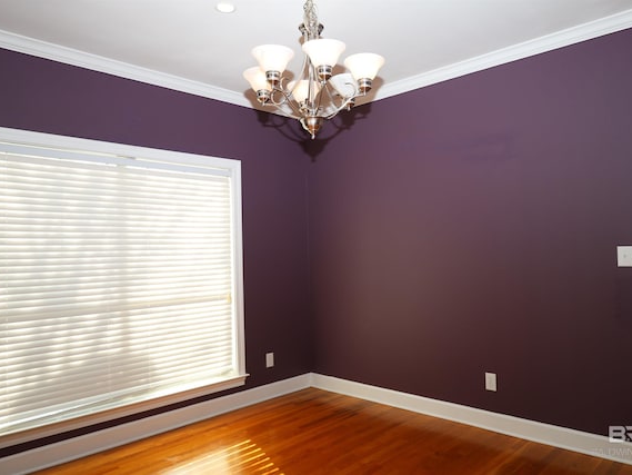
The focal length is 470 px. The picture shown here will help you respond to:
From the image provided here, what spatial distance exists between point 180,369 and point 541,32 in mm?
3570

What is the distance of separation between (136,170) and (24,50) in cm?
100

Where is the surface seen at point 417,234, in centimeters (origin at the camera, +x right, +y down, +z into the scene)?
(84, -3, 385)

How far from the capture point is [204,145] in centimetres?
394

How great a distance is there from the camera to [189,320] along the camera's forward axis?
12.5ft

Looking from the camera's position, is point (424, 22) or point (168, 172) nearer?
point (424, 22)

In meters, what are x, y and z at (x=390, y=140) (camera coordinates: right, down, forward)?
(0.65, -0.85, 4.06)

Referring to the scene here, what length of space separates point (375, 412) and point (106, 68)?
11.0ft

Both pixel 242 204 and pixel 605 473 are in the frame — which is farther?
pixel 242 204

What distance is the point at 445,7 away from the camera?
2648 mm

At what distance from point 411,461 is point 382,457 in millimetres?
186

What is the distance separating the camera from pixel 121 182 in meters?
3.46

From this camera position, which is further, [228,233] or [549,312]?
[228,233]

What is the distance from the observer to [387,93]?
4036mm

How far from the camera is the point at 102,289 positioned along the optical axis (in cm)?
333

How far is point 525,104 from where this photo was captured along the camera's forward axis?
10.6 feet

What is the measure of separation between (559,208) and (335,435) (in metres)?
2.23

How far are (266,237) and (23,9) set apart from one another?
243cm

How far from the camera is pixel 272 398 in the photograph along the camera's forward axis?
14.0 ft

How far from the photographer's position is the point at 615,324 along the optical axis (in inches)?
111

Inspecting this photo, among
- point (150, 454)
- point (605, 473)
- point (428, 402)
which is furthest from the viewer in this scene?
point (428, 402)

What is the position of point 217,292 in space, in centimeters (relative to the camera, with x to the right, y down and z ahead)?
(-84, 47, 401)

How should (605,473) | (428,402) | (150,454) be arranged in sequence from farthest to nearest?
(428,402) → (150,454) → (605,473)
